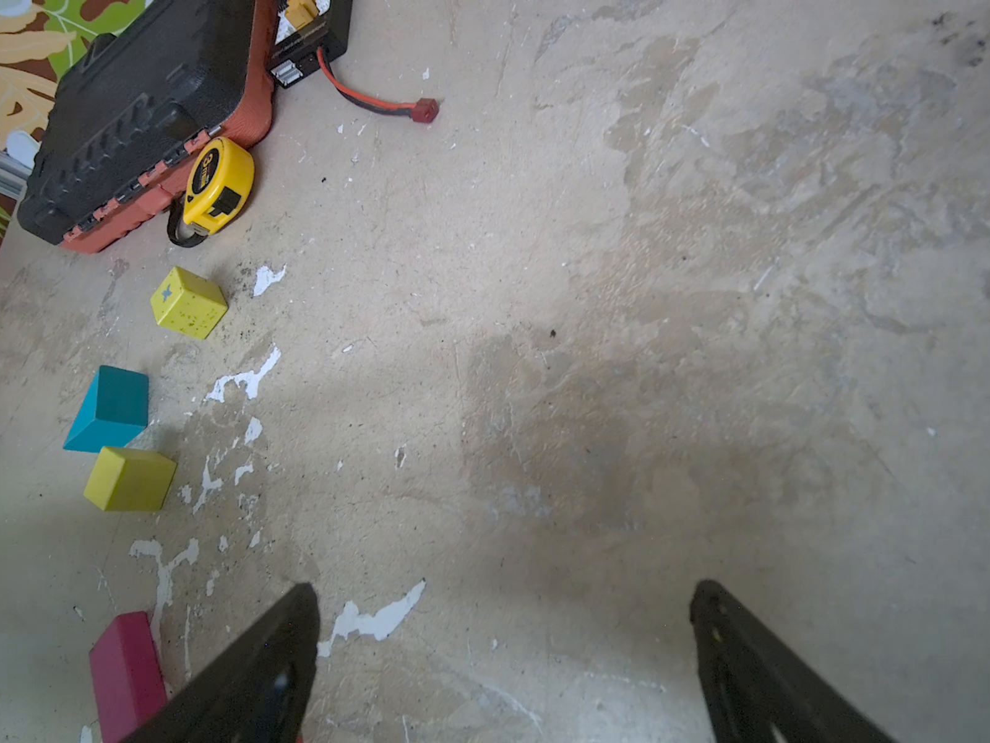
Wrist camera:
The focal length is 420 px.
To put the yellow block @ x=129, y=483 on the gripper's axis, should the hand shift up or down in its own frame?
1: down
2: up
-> 1
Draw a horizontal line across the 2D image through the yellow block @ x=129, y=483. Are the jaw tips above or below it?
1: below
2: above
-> 1
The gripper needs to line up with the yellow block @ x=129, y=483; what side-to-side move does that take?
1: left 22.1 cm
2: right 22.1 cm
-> 1
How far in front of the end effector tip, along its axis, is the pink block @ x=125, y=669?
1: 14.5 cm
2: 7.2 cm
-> 2
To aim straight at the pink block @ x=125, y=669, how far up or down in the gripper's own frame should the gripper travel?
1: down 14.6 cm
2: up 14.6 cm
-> 1
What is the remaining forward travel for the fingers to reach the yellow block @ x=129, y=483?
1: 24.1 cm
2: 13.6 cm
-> 2
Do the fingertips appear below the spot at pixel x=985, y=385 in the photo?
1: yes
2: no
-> 1
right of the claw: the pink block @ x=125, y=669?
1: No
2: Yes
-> 1
